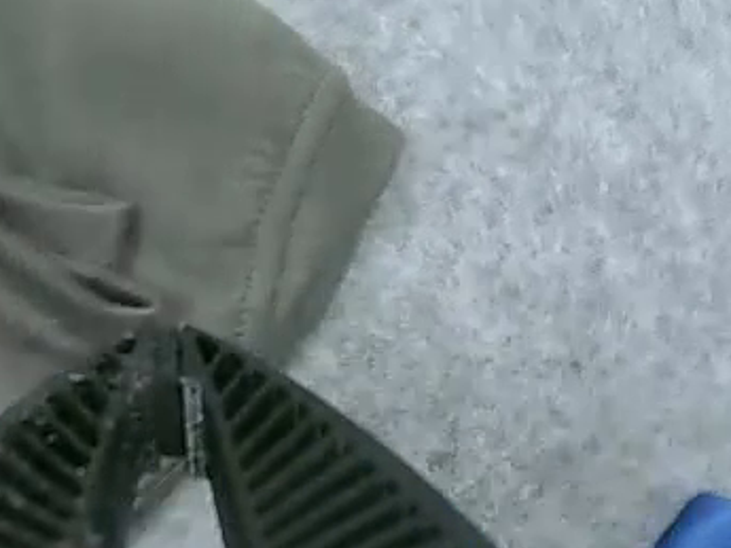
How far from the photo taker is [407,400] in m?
0.237

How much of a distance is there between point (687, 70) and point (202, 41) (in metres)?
0.136

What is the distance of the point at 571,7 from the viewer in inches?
9.83

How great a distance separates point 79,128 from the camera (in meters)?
0.189

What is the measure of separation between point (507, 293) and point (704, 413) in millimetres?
67

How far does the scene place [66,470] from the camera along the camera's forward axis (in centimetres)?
10.2

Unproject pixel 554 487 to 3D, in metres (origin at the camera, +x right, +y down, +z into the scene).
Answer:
(0.046, 0.053, 0.253)

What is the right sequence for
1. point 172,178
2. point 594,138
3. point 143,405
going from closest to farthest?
point 143,405 → point 172,178 → point 594,138

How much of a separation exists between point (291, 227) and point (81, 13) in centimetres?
6.3

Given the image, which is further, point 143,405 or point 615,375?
point 615,375

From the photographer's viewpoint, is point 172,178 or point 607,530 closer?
point 172,178

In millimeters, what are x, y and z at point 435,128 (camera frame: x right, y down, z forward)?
(17, -36, 236)

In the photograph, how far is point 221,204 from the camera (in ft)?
0.663

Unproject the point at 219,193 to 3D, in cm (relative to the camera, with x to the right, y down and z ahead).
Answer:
(-3.1, -1.7, 20.2)

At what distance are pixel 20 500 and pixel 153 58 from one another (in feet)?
0.389

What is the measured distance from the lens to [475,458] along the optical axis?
244 mm

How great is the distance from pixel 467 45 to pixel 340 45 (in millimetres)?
33

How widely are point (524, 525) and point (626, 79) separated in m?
0.116

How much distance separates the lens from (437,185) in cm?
23.7

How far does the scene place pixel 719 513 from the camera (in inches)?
10.27

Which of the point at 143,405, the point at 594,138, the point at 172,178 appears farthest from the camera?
the point at 594,138

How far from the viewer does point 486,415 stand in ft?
0.805

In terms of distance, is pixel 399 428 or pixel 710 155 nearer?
pixel 399 428
